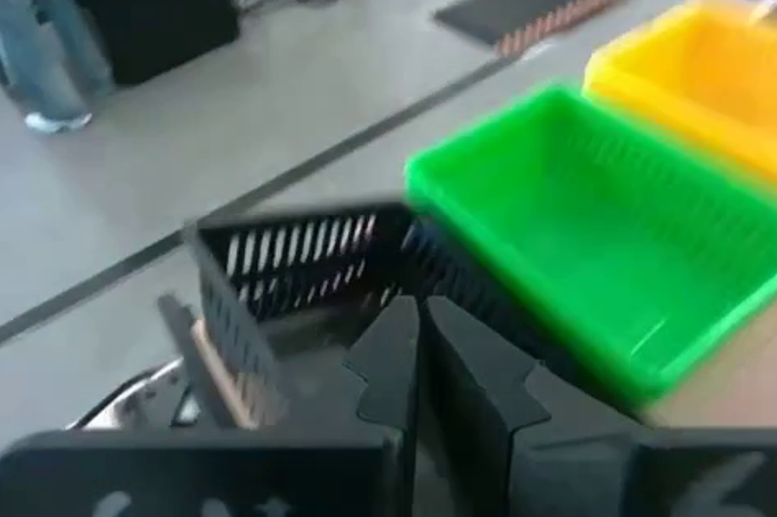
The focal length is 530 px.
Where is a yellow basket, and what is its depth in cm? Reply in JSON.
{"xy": [771, 91], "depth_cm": 32.5}
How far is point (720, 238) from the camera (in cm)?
27.2
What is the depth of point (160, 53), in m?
2.43
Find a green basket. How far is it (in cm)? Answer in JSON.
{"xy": [643, 248], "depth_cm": 30.3}
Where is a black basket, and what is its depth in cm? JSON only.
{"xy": [340, 256], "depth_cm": 28.9}
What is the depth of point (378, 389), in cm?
6.6
